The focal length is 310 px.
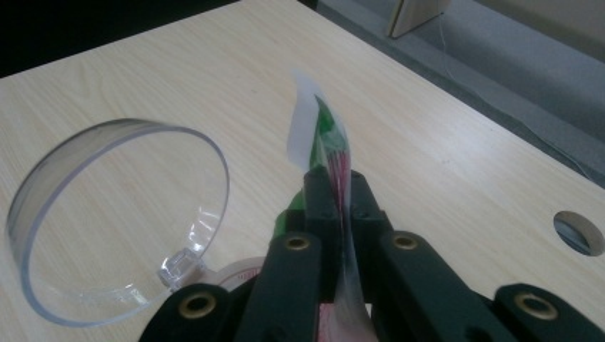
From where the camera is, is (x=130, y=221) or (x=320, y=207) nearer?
(x=320, y=207)

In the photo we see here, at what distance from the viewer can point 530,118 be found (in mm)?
1419

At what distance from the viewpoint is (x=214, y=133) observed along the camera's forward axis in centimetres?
33.1

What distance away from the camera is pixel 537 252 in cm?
29.1

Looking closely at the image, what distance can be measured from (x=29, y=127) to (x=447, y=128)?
0.455 metres

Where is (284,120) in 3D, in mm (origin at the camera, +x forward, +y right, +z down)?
(354, -20, -58)

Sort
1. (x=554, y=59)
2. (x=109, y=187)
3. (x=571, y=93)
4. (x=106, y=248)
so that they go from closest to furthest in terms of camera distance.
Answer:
(x=106, y=248) → (x=109, y=187) → (x=571, y=93) → (x=554, y=59)

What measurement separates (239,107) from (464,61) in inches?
64.94

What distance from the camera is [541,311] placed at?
0.177ft

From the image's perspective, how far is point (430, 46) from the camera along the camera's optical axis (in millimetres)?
1671

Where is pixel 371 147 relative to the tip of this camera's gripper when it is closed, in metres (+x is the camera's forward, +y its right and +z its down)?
(0.232, 0.068, -0.033)

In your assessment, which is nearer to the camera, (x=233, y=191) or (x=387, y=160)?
(x=233, y=191)

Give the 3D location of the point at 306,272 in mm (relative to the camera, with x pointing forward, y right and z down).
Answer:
(61, 1, 20)

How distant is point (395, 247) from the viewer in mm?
68

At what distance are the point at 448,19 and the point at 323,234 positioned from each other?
7.229 feet

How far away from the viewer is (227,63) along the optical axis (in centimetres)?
40.0

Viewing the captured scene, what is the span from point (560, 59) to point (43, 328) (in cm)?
236.7

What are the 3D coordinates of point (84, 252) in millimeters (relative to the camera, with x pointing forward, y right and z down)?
(246, -173, 66)

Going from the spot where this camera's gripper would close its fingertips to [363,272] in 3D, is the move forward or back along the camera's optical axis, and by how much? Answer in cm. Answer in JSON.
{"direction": "back", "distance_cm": 3.3}

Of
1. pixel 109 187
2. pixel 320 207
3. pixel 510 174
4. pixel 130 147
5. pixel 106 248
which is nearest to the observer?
pixel 320 207

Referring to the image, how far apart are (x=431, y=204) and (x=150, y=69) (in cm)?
35.8

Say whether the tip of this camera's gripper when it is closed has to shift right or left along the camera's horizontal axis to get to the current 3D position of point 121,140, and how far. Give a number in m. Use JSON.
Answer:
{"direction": "left", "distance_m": 0.063}

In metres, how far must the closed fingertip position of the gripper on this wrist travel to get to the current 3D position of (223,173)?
0.209

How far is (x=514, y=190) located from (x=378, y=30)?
62.57 inches

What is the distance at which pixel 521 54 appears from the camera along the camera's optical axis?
172.7cm

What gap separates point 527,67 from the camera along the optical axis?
5.464 ft

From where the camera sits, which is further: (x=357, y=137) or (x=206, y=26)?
(x=206, y=26)
